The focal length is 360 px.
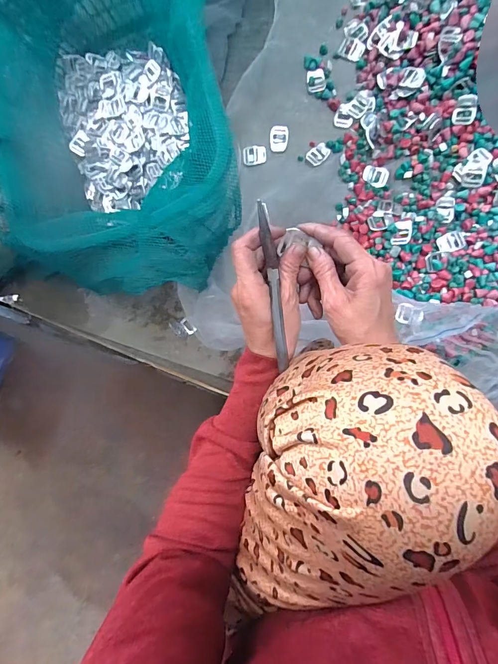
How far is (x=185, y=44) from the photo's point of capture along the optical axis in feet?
1.530

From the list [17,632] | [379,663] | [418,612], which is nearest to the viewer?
[379,663]

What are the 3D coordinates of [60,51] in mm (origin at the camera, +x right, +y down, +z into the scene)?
(-338, -504, 647)

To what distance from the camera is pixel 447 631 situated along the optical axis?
0.662 ft

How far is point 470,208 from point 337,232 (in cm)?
37.9

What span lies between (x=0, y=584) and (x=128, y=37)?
4.004ft

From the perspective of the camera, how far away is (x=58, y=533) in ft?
2.773

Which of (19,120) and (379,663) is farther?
(19,120)

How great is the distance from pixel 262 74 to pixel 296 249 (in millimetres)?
464

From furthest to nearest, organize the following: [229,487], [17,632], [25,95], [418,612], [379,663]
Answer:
[17,632] > [25,95] > [229,487] > [418,612] > [379,663]

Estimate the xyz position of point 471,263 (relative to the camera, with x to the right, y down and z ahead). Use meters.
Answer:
(0.333, -0.102, 0.539)

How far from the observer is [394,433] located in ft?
0.488

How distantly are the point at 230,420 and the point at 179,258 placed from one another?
220mm

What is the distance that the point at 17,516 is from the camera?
0.846 meters

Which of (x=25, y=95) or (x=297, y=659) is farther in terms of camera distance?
(x=25, y=95)

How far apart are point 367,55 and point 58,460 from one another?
100.2cm

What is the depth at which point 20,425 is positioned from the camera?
0.852m

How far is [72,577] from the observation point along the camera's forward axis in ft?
2.822

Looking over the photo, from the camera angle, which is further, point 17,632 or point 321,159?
point 17,632

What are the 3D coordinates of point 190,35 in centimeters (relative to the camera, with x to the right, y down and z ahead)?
(-7.3, -36.8, 44.8)

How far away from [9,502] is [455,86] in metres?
1.198

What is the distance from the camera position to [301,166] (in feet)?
1.968

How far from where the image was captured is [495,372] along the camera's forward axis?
494 mm
